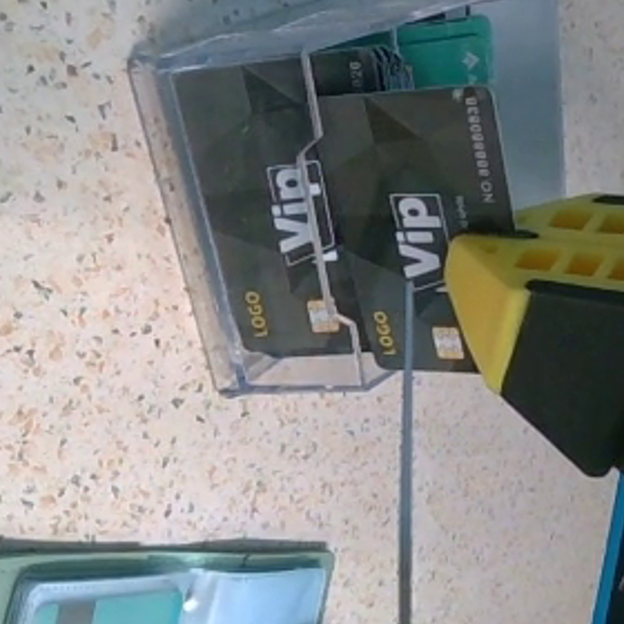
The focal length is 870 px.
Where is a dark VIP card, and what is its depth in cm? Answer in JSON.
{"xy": [413, 166], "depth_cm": 22.7}
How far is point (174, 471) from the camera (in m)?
0.268
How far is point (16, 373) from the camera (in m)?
0.215
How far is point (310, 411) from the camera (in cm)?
32.2
